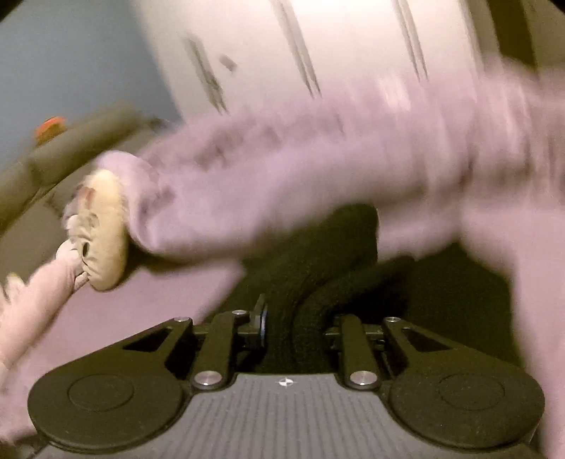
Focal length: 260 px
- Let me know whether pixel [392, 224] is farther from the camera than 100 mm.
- yes
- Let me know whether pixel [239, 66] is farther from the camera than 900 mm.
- yes
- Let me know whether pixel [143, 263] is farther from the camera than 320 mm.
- yes
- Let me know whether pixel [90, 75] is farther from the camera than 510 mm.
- yes
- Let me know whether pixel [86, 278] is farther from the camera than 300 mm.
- yes
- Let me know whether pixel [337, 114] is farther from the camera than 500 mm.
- yes
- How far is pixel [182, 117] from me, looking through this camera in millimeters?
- Roughly 2129 mm from the viewpoint.
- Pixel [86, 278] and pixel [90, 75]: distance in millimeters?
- Around 1646 mm.
